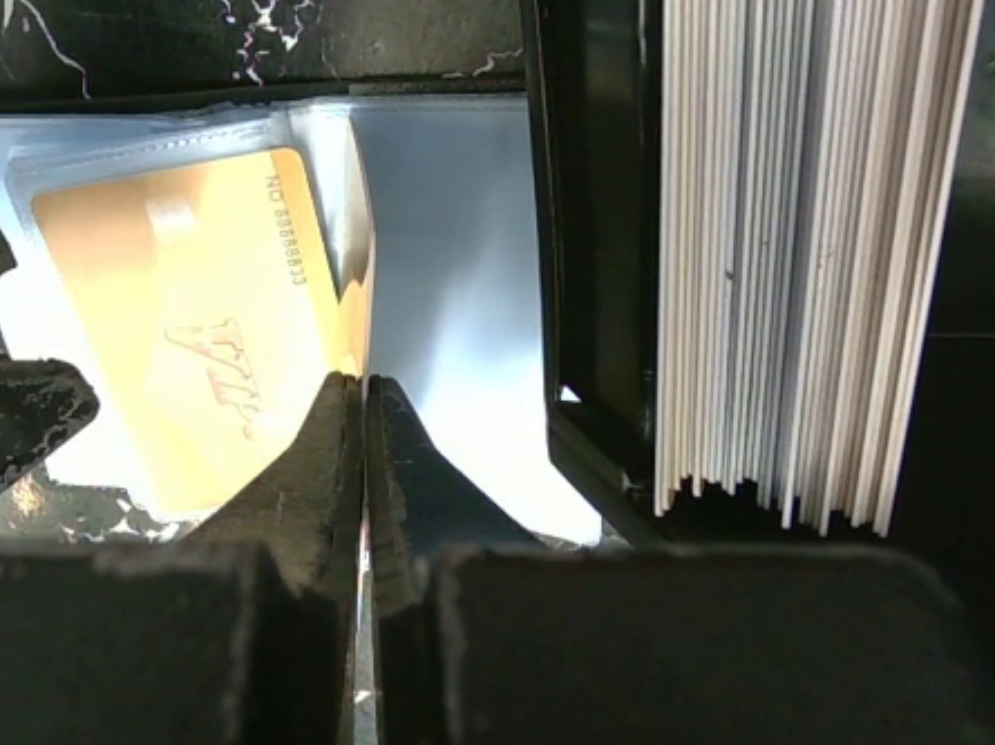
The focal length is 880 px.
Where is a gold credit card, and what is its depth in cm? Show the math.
Location: (193, 267)
Opposite edges: (98, 358), (335, 301)
Span in the image = √((335 - 98)² + (358 - 301)²) = 244 px
Real span ≈ 5.3 cm
Depth = focal length × real span / span in the image = 880 × 5.3 / 244 = 19.1 cm
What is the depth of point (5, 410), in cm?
12.7
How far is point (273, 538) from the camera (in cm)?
8.2
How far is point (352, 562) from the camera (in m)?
0.08
